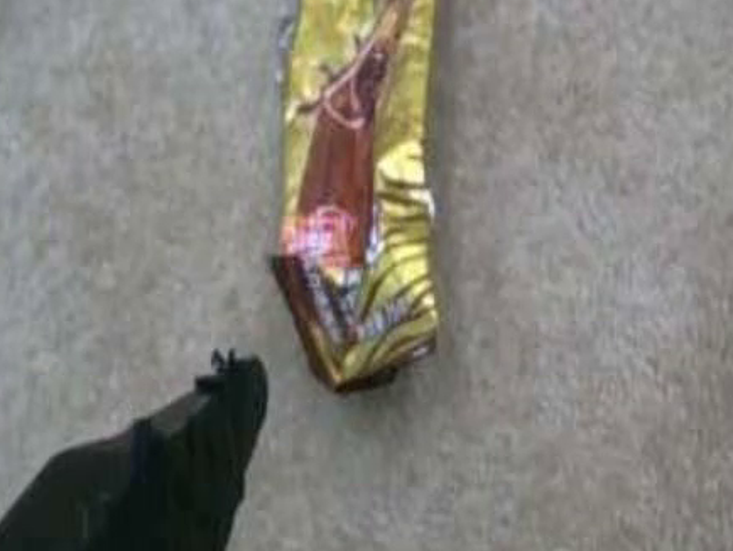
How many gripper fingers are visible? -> One gripper finger is visible.
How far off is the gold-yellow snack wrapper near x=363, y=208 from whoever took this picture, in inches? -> 11.2in.
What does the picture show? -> A shiny gold-yellow and brown wrapper lies on a greyish carpet-like surface, with a dark gripper tip at the lower left.
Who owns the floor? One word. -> Unknown
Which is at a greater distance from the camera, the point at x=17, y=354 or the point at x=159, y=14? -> The point at x=159, y=14.
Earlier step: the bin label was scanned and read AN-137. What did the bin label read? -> The bin label read AN-137.
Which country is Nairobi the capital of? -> Kenya
